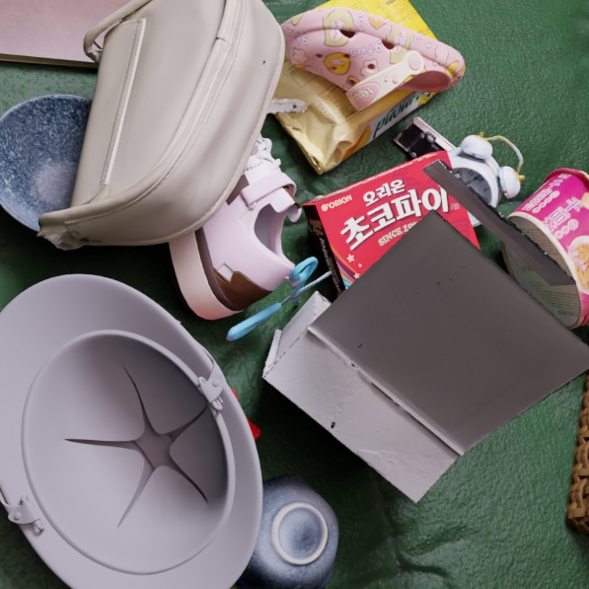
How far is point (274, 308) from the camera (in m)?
0.81
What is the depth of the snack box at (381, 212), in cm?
90.5
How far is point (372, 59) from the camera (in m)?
0.86
